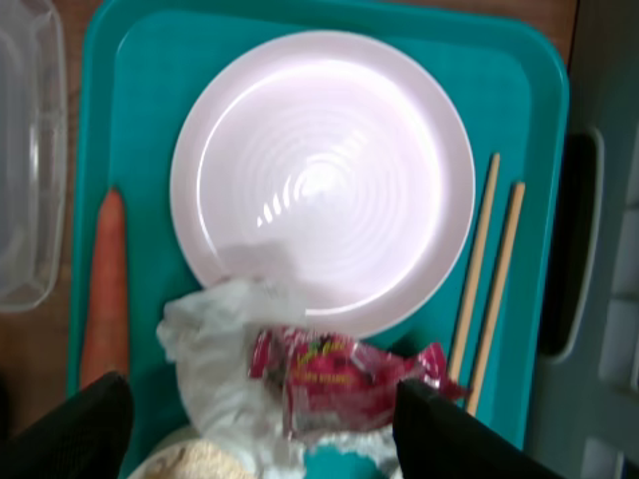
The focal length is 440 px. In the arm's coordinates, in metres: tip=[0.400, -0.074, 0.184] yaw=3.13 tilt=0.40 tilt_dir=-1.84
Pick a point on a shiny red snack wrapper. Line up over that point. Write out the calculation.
Shiny red snack wrapper: pixel (334, 375)
Spot straight below the gripper: (233, 281)
Offset right in the picture ≈ 0.059 m
Offset up in the picture ≈ -0.055 m
Picture right, in the arm's axes = (cos(yaw), sin(yaw)) = (cos(3.13), sin(3.13)) = (-1.000, 0.012)
Picture up, in the arm's axes = (-sin(yaw), cos(yaw)) = (-0.012, -1.000)
Move = offset right × picture right + offset up × picture up = 0.059 × (-1.000, 0.012) + (-0.055) × (-0.012, -1.000) = (-0.058, 0.056) m
Goal = tip + move = (0.400, -0.074) + (-0.058, 0.056) = (0.342, -0.018) m
Distance to move = √((-0.058)² + 0.056²) = 0.081 m
Lined up before the move (within 0.02 m)? 0.081 ≥ 0.02, so no
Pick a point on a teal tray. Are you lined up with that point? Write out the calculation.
Teal tray: pixel (161, 42)
Spot straight below the gripper: (233, 281)
Offset right in the picture ≈ -0.045 m
Offset up in the picture ≈ 0.143 m
Picture right, in the arm's axes = (cos(yaw), sin(yaw)) = (cos(3.13), sin(3.13)) = (-1.000, 0.012)
Picture up, in the arm's axes = (-sin(yaw), cos(yaw)) = (-0.012, -1.000)
Move = offset right × picture right + offset up × picture up = -0.045 × (-1.000, 0.012) + 0.143 × (-0.012, -1.000) = (0.043, -0.144) m
Goal = tip + move = (0.400, -0.074) + (0.043, -0.144) = (0.443, -0.218) m
Distance to move = √(0.043² + (-0.144)²) = 0.150 m
Lined up (within 0.02 m)? 0.150 ≥ 0.02, so no
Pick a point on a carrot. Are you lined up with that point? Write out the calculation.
Carrot: pixel (107, 328)
Spot straight below the gripper: (233, 281)
Offset right in the picture ≈ -0.073 m
Offset up in the picture ≈ -0.028 m
Picture right, in the arm's axes = (cos(yaw), sin(yaw)) = (cos(3.13), sin(3.13)) = (-1.000, 0.012)
Picture up, in the arm's axes = (-sin(yaw), cos(yaw)) = (-0.012, -1.000)
Move = offset right × picture right + offset up × picture up = -0.073 × (-1.000, 0.012) + (-0.028) × (-0.012, -1.000) = (0.073, 0.027) m
Goal = tip + move = (0.400, -0.074) + (0.073, 0.027) = (0.473, -0.047) m
Distance to move = √(0.073² + 0.027²) = 0.078 m
Lined up (within 0.02 m)? 0.078 ≥ 0.02, so no
